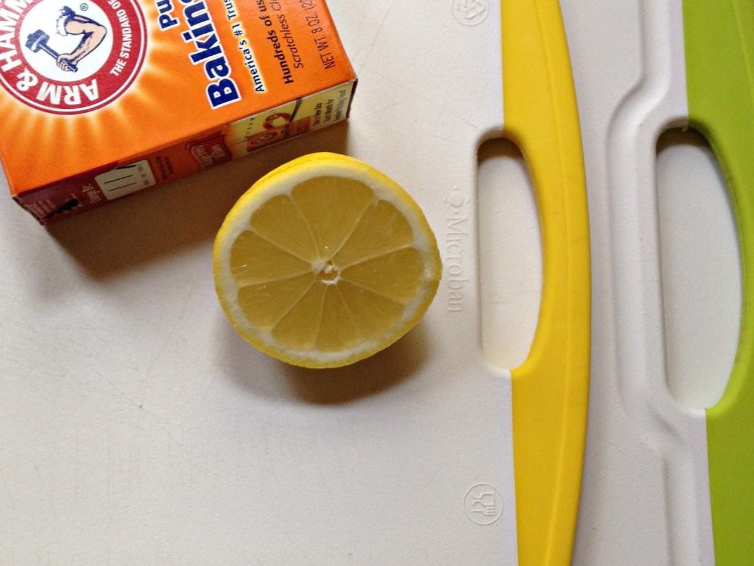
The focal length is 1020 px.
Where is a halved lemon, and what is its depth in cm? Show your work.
Position in the image: (326, 262)
Opposite edges: (217, 275), (434, 249)
Apparent size = √((434 − 217)² + (275 − 249)²) = 219 px
Physical size ≈ 5.7 cm
Depth = focal length × physical size / apparent size = 1020 × 5.7 / 219 = 26.5 cm
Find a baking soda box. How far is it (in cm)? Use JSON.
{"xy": [144, 33], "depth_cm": 25.8}
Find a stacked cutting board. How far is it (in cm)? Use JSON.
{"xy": [376, 470], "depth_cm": 28.4}
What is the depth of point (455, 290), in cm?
28.9
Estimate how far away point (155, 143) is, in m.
0.256
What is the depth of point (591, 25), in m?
0.301
